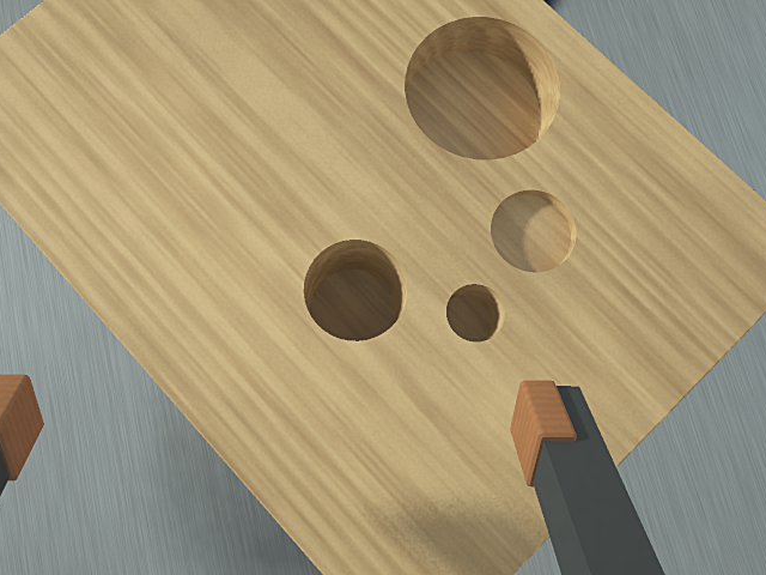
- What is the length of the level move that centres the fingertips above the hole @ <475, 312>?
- 5.3 centimetres
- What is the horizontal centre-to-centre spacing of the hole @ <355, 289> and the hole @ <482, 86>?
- 6.7 centimetres
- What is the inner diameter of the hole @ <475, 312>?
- 1.5 centimetres
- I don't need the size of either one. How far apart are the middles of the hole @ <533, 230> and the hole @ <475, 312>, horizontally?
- 2.7 centimetres
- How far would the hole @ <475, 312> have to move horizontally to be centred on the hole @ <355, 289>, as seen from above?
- 3.1 centimetres
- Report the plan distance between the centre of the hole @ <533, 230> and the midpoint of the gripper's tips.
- 7.8 centimetres
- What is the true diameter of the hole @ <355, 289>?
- 2.7 centimetres
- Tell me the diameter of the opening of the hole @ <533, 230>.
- 2.2 centimetres
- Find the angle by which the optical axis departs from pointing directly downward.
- 12 degrees
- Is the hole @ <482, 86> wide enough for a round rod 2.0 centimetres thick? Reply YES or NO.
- YES
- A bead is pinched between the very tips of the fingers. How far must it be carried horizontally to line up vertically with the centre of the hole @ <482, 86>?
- 10.1 centimetres
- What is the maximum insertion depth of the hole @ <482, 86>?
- 1.8 centimetres
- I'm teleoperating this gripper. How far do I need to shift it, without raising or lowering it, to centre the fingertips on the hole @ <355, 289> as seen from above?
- 3.4 centimetres
